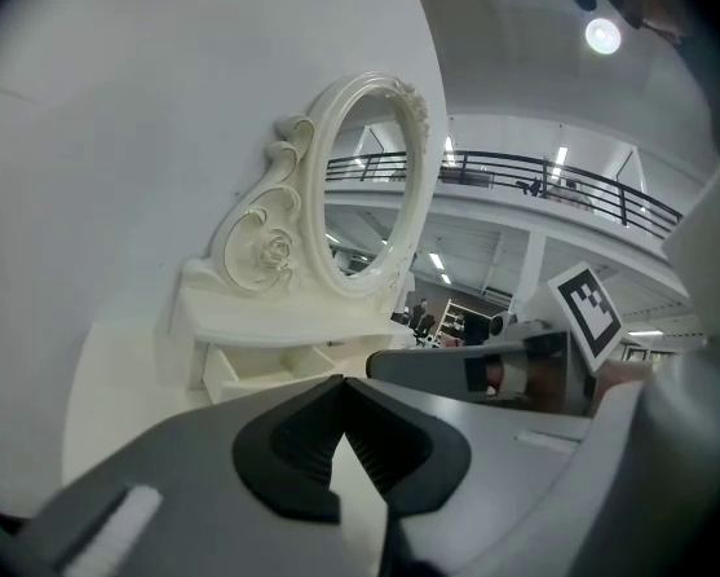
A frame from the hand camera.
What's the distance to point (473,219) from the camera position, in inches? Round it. 101 inches.
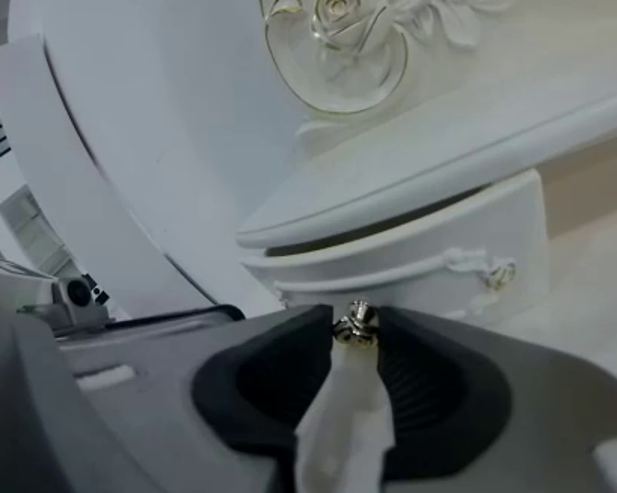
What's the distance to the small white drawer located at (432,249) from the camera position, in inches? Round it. 3 inches.
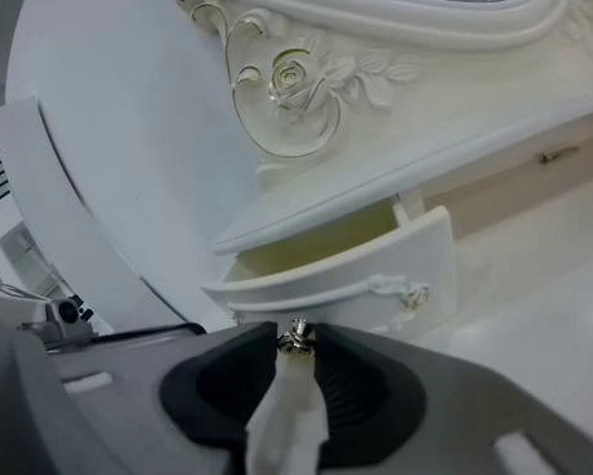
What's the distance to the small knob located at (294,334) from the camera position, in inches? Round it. 4 inches.
